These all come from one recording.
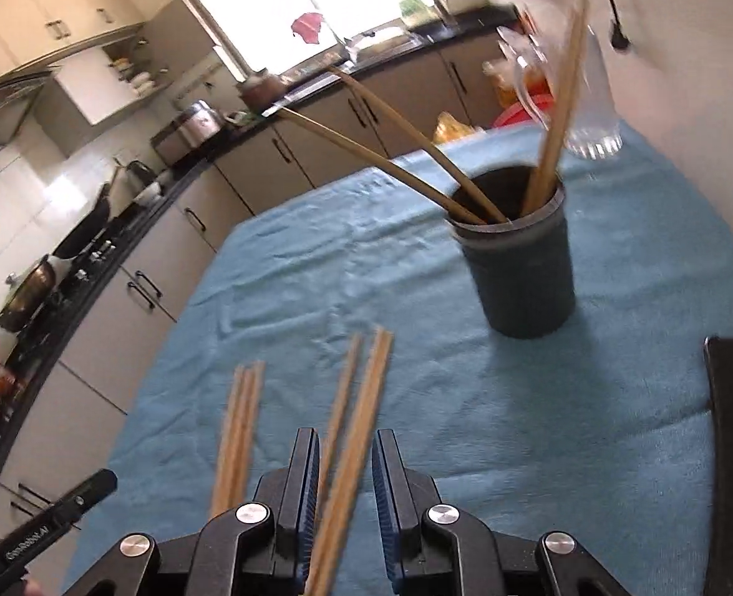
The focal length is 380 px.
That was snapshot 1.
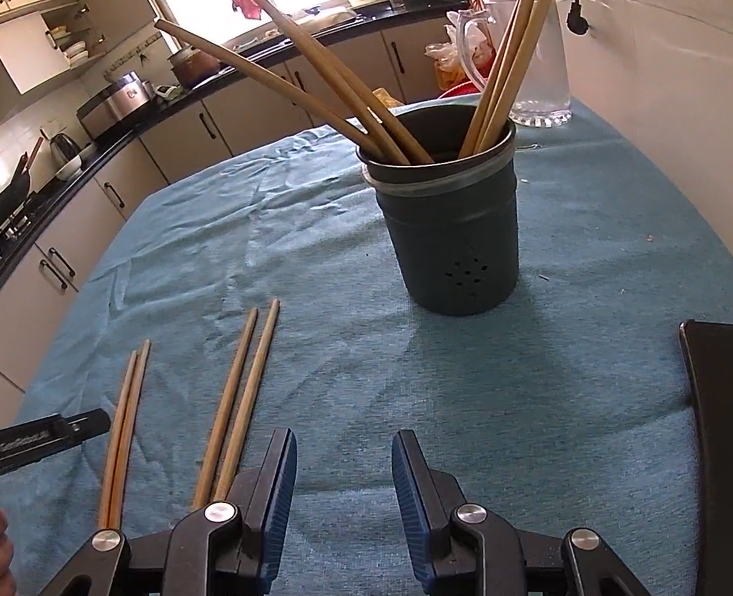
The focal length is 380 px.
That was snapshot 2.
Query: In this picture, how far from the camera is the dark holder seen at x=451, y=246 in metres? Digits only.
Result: 0.185
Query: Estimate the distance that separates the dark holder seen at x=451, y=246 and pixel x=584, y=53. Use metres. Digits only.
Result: 0.620
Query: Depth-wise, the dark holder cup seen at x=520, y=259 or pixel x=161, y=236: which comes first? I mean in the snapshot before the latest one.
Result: dark holder cup seen at x=520, y=259
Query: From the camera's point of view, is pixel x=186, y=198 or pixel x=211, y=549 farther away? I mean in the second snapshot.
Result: pixel x=186, y=198
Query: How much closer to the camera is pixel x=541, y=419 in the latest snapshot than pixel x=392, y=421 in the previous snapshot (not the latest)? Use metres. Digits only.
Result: 0.099
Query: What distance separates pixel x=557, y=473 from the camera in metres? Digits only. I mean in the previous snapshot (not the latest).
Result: 0.184
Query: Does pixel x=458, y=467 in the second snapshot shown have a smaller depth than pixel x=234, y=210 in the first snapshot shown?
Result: Yes
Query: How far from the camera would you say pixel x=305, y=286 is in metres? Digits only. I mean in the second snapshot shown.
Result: 0.280
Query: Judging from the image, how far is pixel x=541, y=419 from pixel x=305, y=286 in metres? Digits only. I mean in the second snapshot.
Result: 0.186
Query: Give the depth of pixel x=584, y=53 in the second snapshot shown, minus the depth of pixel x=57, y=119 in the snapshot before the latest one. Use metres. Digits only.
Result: -0.710
